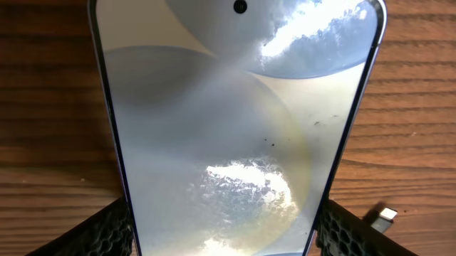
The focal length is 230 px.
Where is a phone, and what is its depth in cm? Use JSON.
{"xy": [235, 75], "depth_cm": 6.3}
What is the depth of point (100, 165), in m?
0.089
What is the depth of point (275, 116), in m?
0.070
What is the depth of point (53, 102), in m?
0.073
